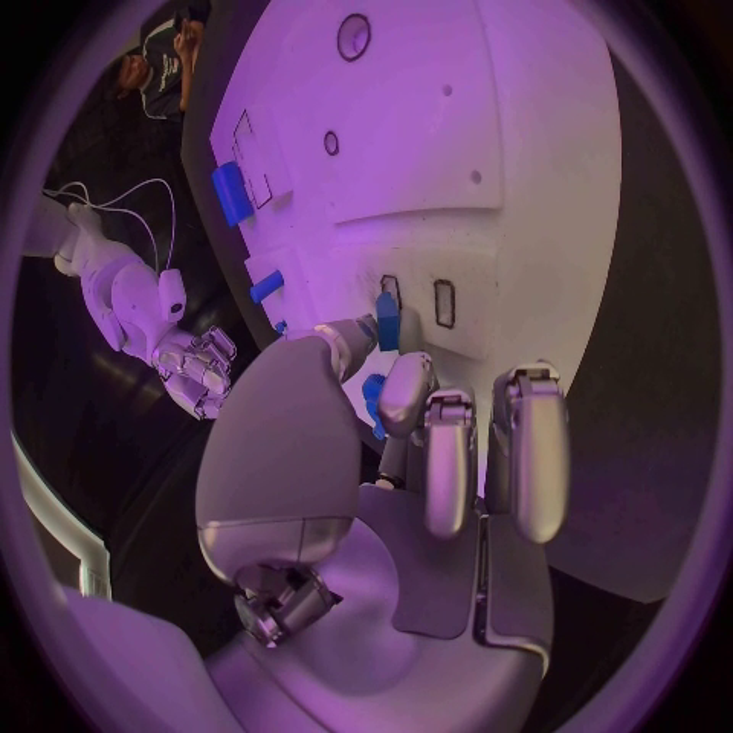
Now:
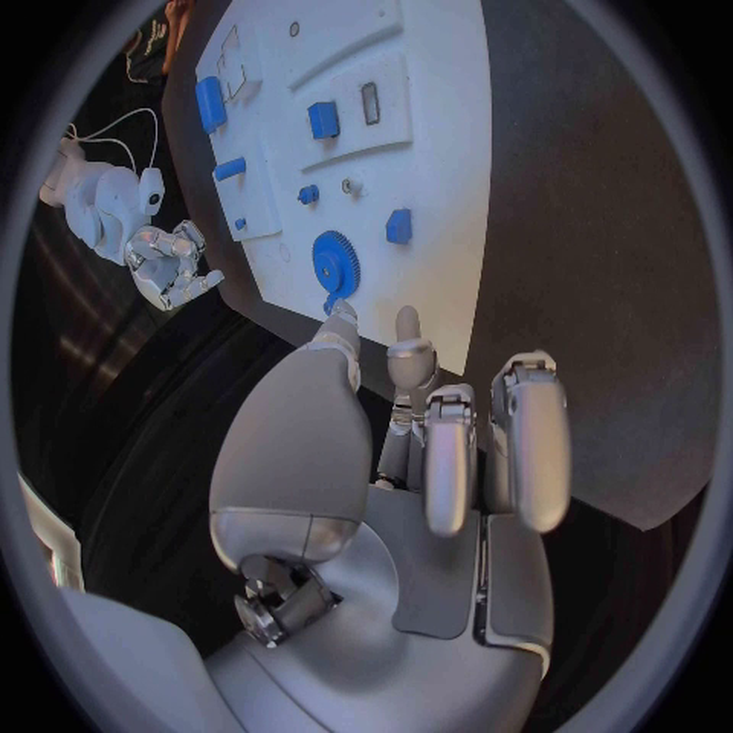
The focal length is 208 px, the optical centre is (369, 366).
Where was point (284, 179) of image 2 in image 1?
[330, 308]
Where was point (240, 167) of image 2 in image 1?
[277, 282]
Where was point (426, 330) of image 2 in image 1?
hidden
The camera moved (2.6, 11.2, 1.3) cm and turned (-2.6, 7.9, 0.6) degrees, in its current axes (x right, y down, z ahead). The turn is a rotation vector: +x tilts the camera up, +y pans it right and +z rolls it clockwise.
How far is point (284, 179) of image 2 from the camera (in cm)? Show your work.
Same point in image 1: (330, 308)
Lens distortion: too large to triangulate
Depth: about 18.6 cm
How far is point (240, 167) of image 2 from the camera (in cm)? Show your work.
Same point in image 1: (277, 282)
Lens distortion: too large to triangulate
Depth: about 17.7 cm
